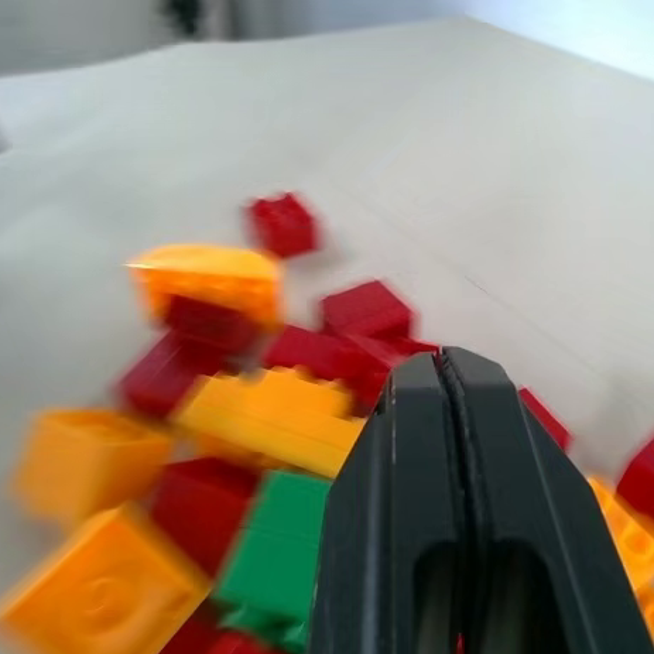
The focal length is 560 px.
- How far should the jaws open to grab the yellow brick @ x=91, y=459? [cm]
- 3.6 centimetres
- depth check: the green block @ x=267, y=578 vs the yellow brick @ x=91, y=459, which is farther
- The yellow brick
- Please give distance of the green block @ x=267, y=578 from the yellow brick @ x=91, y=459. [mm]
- 67 millimetres
